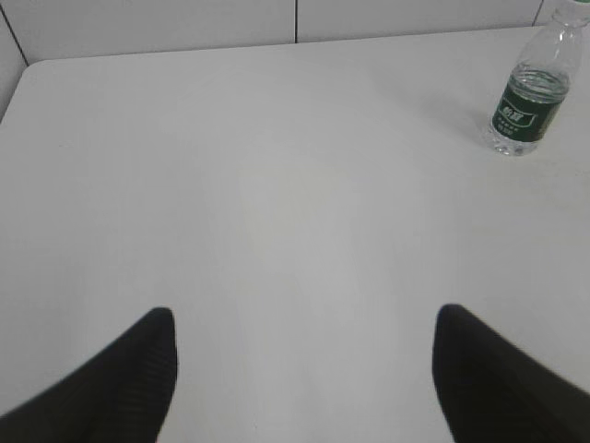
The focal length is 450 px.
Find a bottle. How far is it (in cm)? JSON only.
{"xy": [541, 77], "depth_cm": 47.1}
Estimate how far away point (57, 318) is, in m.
0.39
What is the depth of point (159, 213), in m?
0.47
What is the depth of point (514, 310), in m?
0.39
